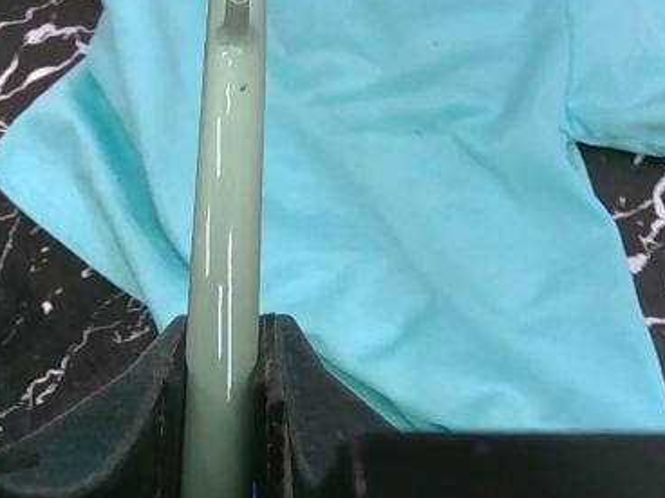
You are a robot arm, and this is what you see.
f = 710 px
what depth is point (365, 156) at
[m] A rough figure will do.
around 0.40 m
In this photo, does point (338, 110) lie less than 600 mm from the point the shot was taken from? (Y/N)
Y
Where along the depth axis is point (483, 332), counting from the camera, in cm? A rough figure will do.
around 36 cm
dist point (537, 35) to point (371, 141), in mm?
around 110 mm
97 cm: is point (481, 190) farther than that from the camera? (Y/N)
N
